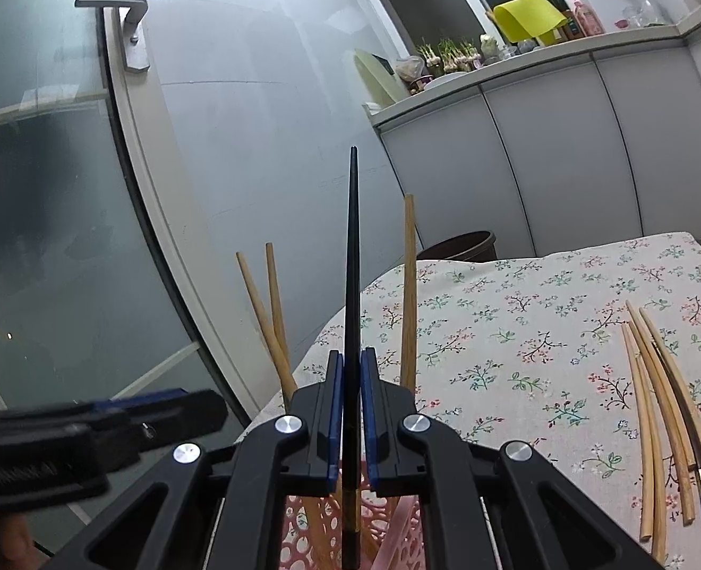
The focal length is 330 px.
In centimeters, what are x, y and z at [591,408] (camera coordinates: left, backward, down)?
(-19.6, -19.9, 10.2)

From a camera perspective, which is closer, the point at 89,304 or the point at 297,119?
the point at 89,304

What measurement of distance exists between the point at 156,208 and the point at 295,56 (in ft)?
2.424

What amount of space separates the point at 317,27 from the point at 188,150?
80.0 cm

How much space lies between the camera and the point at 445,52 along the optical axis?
127.0 cm

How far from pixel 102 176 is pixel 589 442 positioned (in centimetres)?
55.0

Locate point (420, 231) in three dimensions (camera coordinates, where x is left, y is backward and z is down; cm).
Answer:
(-25.2, -115.4, -19.3)

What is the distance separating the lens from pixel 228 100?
0.590 m

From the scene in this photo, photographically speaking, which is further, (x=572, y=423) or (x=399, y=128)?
(x=399, y=128)

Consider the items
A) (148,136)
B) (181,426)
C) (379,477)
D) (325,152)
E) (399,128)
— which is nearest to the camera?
(379,477)

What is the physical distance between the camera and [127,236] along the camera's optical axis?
320mm

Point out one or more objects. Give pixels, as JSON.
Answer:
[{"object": "upright black chopstick", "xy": [351, 269]}]

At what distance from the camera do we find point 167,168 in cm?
35.3

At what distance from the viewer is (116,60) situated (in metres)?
0.281

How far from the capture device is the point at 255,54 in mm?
661

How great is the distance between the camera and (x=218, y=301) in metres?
0.392

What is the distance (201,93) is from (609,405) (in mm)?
790

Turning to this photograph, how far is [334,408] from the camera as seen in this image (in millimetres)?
86
